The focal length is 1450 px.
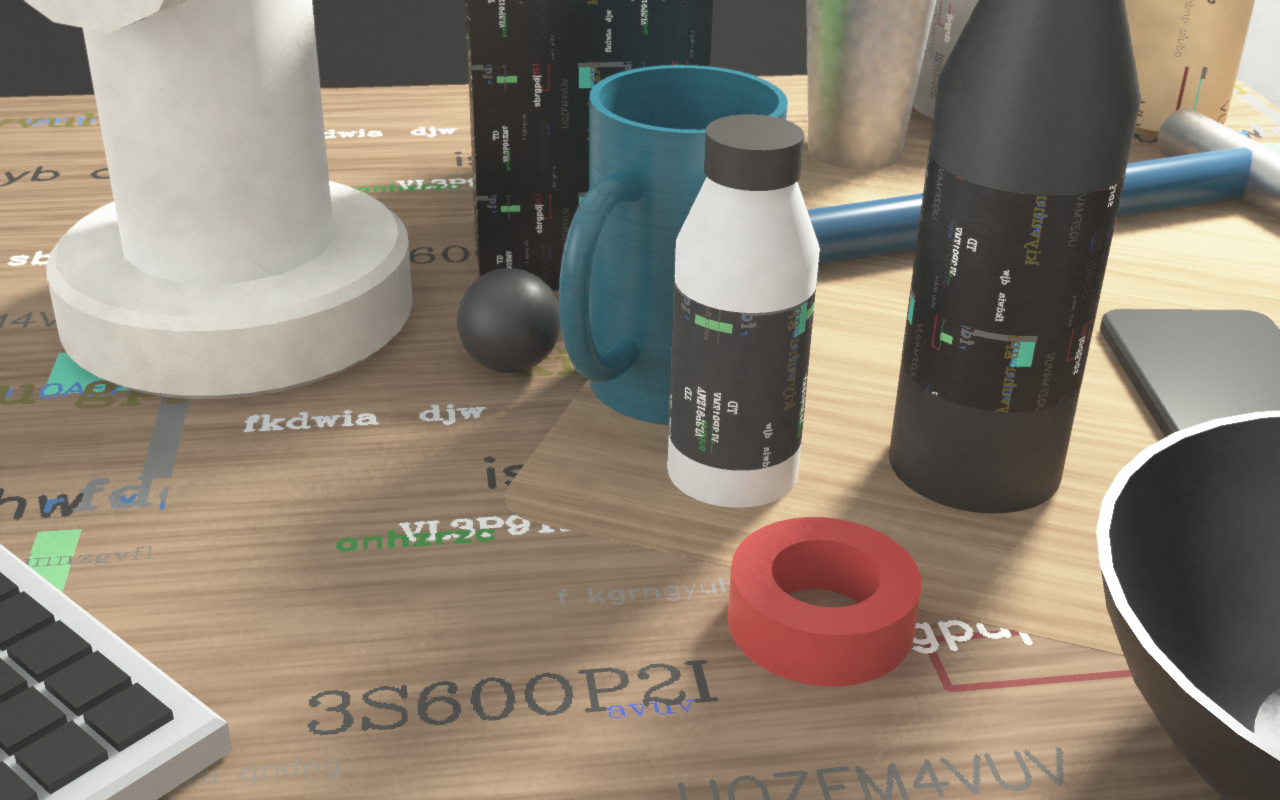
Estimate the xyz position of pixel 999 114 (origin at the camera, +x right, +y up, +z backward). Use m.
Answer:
(0.104, 0.083, -0.419)

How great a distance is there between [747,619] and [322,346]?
0.211 metres

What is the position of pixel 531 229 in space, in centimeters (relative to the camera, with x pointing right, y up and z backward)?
(-4.5, 7.1, -60.2)

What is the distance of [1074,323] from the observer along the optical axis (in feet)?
1.490

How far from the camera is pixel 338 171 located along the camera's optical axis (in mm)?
726

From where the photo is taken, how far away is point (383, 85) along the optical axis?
1045mm

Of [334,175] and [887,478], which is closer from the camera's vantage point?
[887,478]

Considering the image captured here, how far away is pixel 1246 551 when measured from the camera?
1.404ft

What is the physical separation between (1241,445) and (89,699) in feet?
1.083

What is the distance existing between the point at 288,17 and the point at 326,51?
0.535 meters

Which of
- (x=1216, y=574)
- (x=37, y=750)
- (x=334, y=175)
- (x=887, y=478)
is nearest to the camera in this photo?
(x=37, y=750)

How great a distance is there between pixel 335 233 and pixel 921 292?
24.4cm

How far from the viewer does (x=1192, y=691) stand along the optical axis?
32.4 cm

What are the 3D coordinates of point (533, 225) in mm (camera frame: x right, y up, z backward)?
(-44, 72, -601)

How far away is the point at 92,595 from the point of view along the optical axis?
0.440 m

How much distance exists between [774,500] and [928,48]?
38.4 centimetres

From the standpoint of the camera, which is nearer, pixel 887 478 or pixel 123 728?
pixel 123 728

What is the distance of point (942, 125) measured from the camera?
439 mm

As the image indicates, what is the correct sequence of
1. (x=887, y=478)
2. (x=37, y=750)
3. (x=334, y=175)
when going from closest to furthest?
1. (x=37, y=750)
2. (x=887, y=478)
3. (x=334, y=175)

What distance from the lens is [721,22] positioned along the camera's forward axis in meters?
1.057

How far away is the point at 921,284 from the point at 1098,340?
158 mm

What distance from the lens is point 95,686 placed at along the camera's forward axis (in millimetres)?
382
